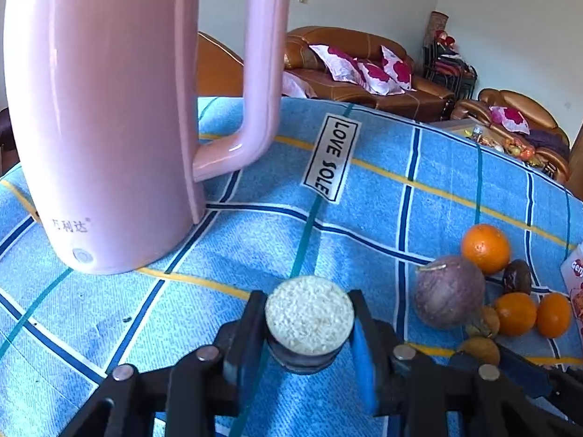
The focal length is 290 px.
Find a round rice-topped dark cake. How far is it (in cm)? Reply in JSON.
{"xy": [308, 321], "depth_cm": 9.5}
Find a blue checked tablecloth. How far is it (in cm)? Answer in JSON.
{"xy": [360, 197], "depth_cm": 24.3}
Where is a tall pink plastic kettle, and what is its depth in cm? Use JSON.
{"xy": [126, 84], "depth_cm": 10.9}
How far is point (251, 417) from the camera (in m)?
0.111
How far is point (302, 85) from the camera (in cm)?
125.8
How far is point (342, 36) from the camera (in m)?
2.224
